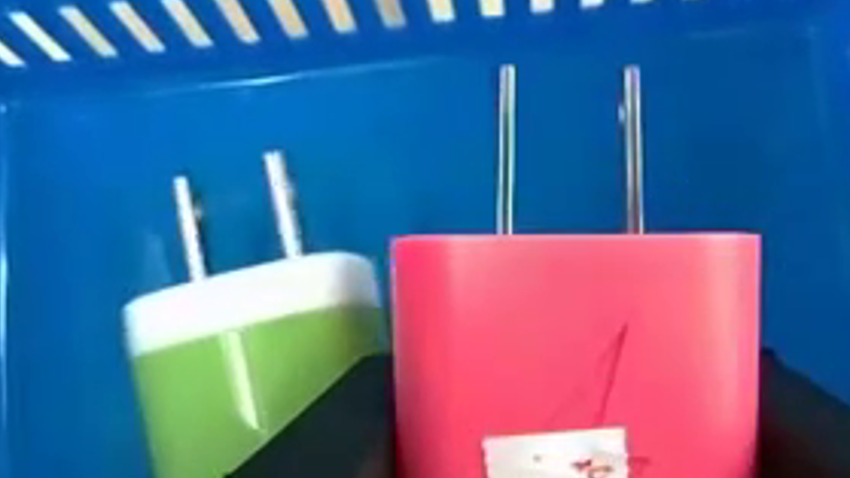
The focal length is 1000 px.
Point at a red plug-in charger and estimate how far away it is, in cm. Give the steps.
Pixel: (571, 336)
Edges: (397, 374), (757, 374)
Span in the image = 757 - 397 = 360 px
True span ~ 3.2 cm
Distance from the camera = focal length * true span / span in the image = 1000 * 3.2 / 360 = 8.9 cm
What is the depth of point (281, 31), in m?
0.138
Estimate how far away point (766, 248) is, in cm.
13.9
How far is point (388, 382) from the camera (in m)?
0.097
